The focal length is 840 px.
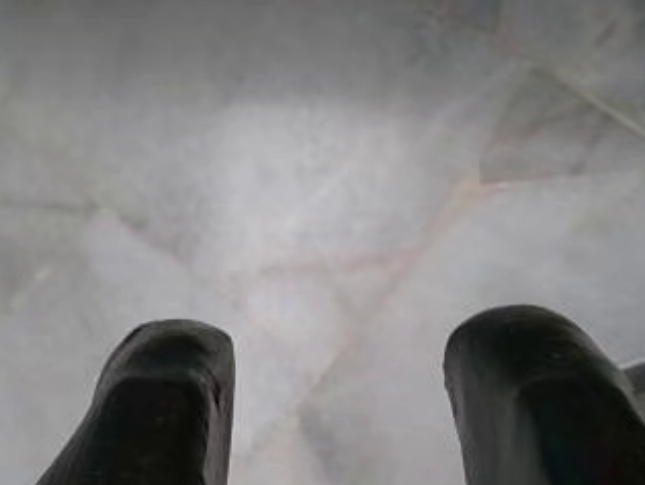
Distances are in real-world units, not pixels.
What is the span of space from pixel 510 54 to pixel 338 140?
14.8 centimetres

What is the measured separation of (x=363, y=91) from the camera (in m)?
0.684

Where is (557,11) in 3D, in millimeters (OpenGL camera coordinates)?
(180, 176, -661)

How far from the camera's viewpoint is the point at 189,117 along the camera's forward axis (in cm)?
71.4

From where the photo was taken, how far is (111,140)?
0.728 metres

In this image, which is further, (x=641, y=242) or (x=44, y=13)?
(x=44, y=13)

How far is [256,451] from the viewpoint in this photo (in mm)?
672

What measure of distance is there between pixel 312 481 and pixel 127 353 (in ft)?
1.988

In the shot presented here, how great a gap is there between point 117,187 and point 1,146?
4.96 inches

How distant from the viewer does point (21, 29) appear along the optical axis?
0.771 m

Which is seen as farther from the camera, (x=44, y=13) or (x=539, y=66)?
(x=44, y=13)

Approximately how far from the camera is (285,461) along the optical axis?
0.666 meters

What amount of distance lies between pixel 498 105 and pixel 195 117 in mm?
248

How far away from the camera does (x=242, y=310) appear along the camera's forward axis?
0.686 m

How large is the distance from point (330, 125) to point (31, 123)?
0.276m

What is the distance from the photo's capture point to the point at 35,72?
758mm

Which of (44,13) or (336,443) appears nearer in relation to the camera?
(336,443)

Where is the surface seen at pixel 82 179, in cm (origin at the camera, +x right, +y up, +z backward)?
(-21.0, 5.5, -73.0)

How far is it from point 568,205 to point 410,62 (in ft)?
0.548

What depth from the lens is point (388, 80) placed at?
0.681 metres

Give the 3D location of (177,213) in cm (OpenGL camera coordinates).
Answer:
(-12.3, 2.3, -70.6)
